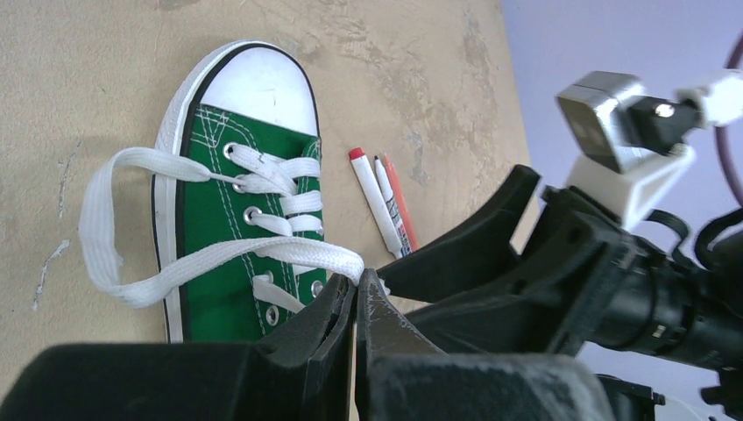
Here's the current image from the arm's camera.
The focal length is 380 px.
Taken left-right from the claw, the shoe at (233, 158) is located 0.063 metres left.
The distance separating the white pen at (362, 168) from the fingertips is 0.168 metres.
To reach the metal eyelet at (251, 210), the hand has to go left.
